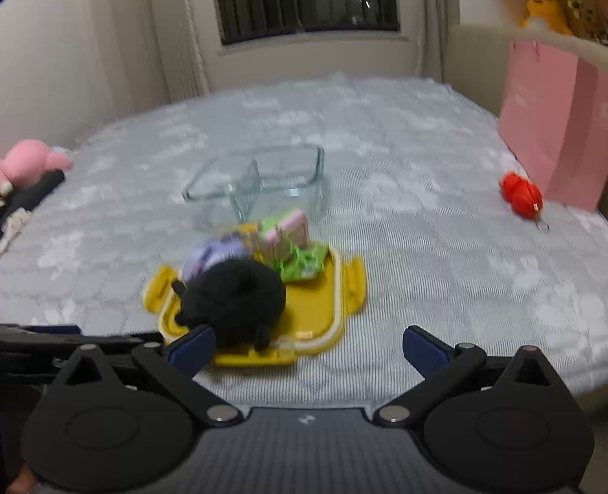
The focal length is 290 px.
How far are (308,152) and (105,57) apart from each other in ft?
5.884

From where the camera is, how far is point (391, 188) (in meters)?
0.420

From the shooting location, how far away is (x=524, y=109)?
416 millimetres

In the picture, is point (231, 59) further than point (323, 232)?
Yes

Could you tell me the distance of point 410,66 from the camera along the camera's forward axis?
178.0cm

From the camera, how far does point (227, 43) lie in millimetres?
1854

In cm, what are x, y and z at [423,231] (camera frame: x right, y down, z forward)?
(14.7, -2.0, 34.0)

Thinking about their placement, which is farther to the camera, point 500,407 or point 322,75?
point 322,75

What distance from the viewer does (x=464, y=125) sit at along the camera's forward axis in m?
0.630

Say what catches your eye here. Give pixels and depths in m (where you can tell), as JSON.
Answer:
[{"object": "pink plush", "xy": [28, 159]}, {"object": "red toy", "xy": [522, 195], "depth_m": 0.329}, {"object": "pink paper bag", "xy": [563, 120]}, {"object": "small pink-and-green case", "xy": [288, 234], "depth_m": 0.292}, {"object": "yellow lid", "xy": [323, 305], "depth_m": 0.271}, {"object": "empty divided glass container", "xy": [260, 183]}]

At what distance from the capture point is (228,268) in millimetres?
230

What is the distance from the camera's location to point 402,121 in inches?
26.03

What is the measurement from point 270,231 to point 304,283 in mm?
62

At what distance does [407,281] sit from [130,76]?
2.187 meters

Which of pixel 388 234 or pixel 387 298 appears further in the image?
pixel 388 234

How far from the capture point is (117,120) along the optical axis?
145.4cm

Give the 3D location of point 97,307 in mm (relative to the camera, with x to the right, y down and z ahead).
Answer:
(-265, 74, 302)

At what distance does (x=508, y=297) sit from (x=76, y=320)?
1.684ft
